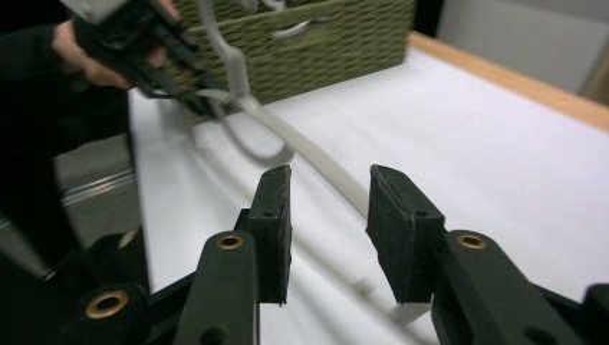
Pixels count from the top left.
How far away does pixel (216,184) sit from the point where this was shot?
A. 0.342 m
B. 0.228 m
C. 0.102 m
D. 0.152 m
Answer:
A
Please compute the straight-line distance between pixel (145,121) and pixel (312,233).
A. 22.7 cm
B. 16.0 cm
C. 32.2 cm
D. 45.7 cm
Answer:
C
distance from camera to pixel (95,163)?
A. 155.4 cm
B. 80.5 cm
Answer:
A
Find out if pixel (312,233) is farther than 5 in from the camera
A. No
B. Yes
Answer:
B
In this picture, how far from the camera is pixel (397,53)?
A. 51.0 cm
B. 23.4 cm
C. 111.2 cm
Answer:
A
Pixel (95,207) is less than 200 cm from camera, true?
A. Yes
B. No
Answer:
A
